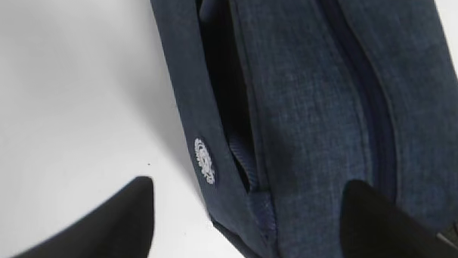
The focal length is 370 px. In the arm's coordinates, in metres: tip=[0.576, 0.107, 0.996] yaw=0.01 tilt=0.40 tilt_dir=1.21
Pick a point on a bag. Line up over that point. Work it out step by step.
Bag: at (314, 81)
Where the gripper would land: (245, 199)
Error right in the picture ≈ 0.024 m
Error up in the picture ≈ 0.042 m
Picture right, in the arm's axes = (cos(yaw), sin(yaw)) = (cos(0.01), sin(0.01)) = (1.000, 0.010)
Picture up, in the arm's axes = (-sin(yaw), cos(yaw)) = (-0.010, 1.000)
Move = error right · picture right + error up · picture up = 0.024 · (1.000, 0.010) + 0.042 · (-0.010, 1.000) = (0.024, 0.042) m
New position = tip + move = (0.576, 0.107) + (0.024, 0.042) = (0.600, 0.149) m
Length of the move = √(0.024² + 0.042²) = 0.048 m
Already lined up (within 0.02 m)? 0.048 ≥ 0.02, so no
